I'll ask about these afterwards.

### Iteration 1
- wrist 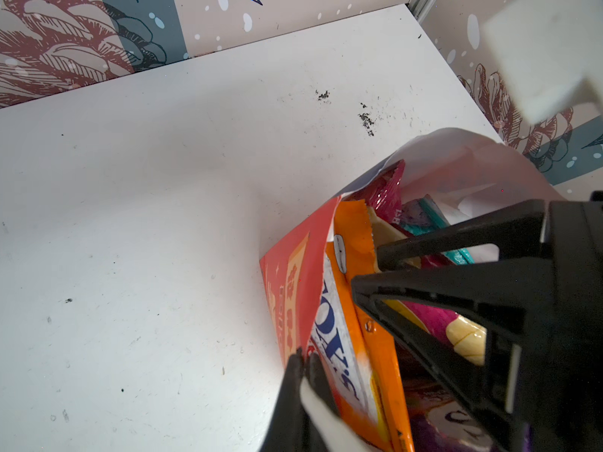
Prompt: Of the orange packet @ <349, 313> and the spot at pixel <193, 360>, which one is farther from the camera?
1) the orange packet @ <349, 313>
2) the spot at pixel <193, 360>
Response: 2) the spot at pixel <193, 360>

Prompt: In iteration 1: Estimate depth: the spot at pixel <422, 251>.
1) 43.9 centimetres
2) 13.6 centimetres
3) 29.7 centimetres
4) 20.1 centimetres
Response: 2) 13.6 centimetres

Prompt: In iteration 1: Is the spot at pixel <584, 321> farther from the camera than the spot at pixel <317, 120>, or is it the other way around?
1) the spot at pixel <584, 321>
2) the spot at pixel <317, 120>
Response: 2) the spot at pixel <317, 120>


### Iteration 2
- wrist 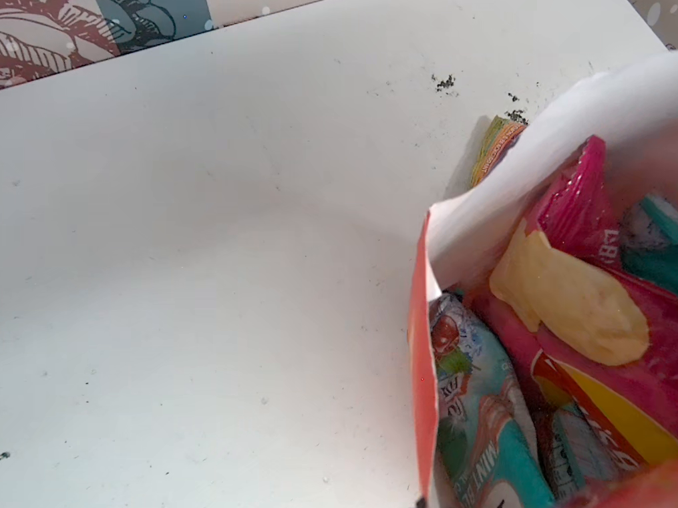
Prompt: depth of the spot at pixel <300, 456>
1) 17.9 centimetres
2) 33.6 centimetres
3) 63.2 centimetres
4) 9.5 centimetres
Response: 2) 33.6 centimetres

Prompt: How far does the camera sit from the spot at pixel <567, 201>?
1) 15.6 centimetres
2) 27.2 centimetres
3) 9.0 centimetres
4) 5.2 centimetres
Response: 1) 15.6 centimetres

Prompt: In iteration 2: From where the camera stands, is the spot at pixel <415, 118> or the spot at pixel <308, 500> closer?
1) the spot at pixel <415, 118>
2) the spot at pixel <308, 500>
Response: 2) the spot at pixel <308, 500>

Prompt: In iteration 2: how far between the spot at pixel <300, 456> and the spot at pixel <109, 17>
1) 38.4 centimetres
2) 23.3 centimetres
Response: 1) 38.4 centimetres

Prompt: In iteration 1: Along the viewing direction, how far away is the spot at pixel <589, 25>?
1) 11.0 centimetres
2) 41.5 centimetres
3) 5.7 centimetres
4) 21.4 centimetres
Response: 2) 41.5 centimetres

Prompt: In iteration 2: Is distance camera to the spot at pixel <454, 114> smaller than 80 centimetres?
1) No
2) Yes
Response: 2) Yes

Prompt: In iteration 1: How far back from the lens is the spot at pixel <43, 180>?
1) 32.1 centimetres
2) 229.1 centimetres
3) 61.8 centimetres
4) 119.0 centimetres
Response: 1) 32.1 centimetres

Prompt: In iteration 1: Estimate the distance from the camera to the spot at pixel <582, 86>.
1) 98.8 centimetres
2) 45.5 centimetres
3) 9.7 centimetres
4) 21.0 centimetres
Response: 2) 45.5 centimetres

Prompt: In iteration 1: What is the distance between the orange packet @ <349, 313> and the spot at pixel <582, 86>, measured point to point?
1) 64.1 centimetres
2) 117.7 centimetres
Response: 1) 64.1 centimetres

